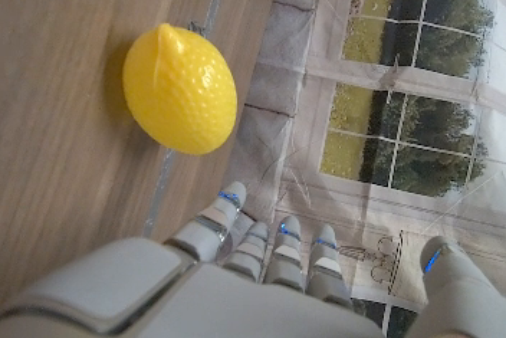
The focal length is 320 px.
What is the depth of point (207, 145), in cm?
18.5
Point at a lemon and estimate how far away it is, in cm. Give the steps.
Location: (178, 88)
Edge pixels: (142, 129), (219, 52)
Size in the image = sqrt((219 - 142)^2 + (129 - 52)^2) = 109 px
Physical size ≈ 5.6 cm
Distance from the camera = focal length * physical size / size in the image = 320 * 5.6 / 109 = 16.4 cm
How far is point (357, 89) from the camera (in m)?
0.549
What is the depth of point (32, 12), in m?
0.108
